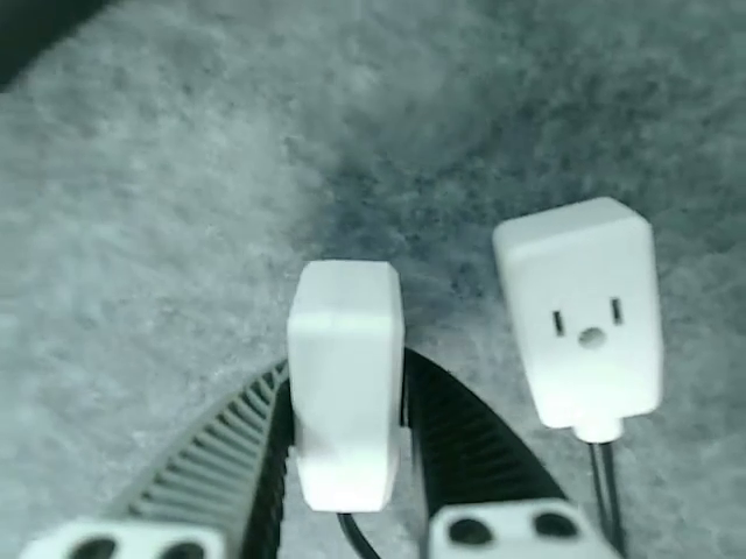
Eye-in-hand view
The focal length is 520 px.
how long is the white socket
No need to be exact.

Best guess, 57 millimetres.

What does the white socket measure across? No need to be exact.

About 23 millimetres, judging by the image.

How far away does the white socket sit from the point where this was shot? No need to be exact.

Roughly 102 millimetres from the viewpoint.

